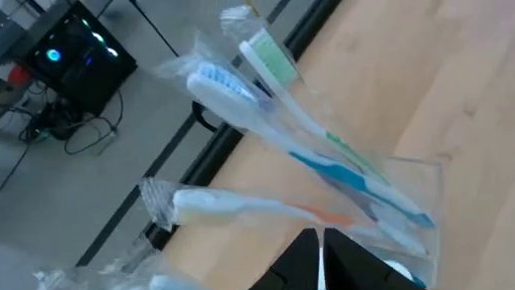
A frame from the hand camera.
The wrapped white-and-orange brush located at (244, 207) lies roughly 6 centimeters from the fingertips.
